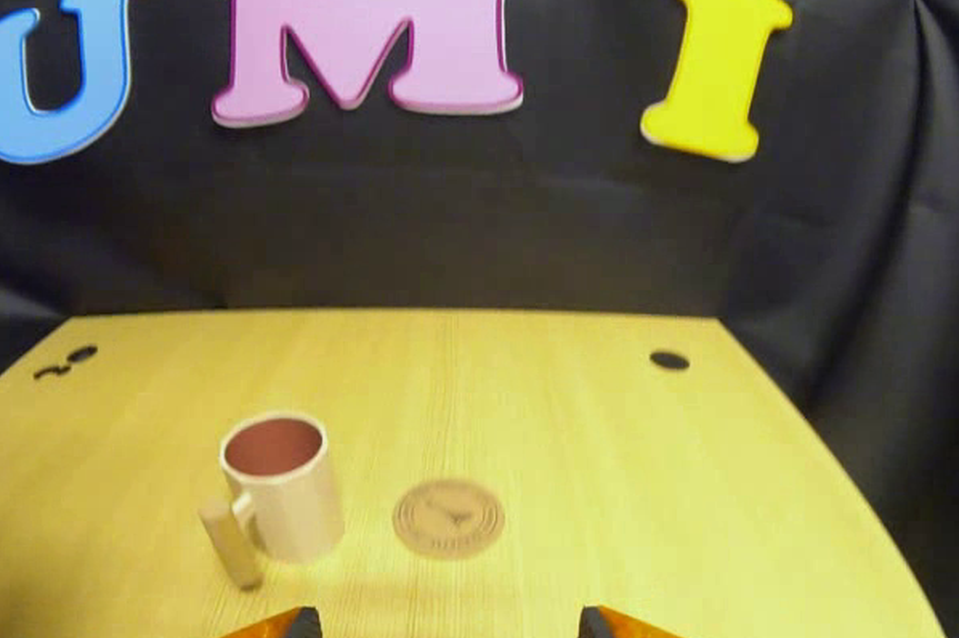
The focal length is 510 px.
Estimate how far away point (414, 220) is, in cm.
62.6
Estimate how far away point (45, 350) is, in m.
0.64
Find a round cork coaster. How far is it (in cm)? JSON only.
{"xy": [449, 510], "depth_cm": 42.9}
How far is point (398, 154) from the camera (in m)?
0.56
